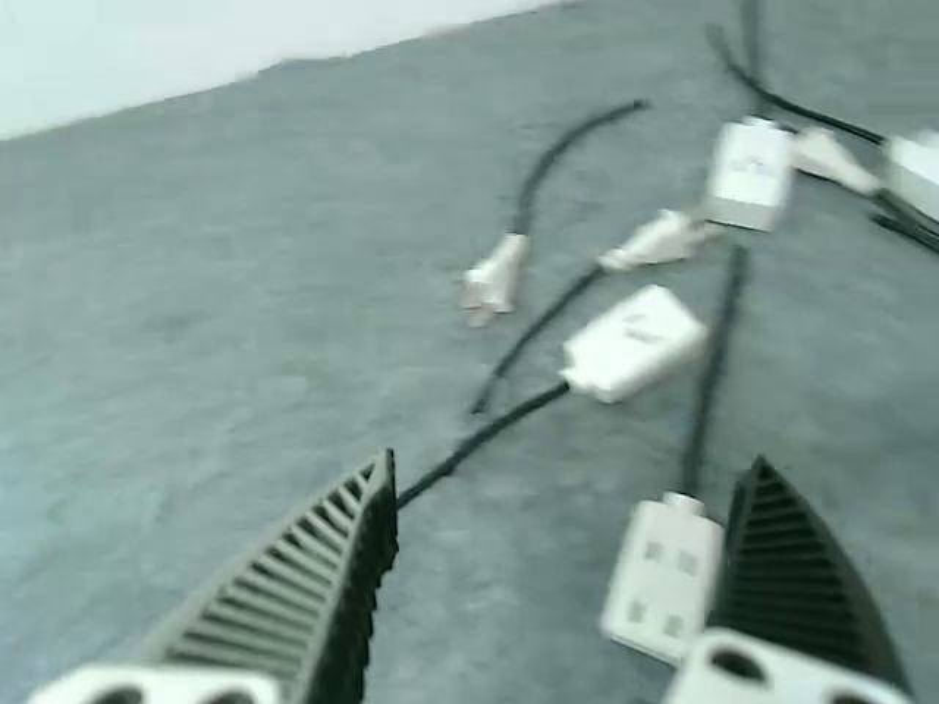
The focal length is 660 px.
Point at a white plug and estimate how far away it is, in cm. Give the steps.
Position in the image: (751, 172)
Edges: (740, 226), (762, 120)
Size in the image = √((762 − 740)² + (226 − 120)²) = 108 px
Real size ≈ 5.5 cm
Distance from the camera = focal length × real size / size in the image = 660 × 5.5 / 108 = 33.6 cm
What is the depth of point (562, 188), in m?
0.35
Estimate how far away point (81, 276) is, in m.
0.38
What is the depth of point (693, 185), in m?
0.33
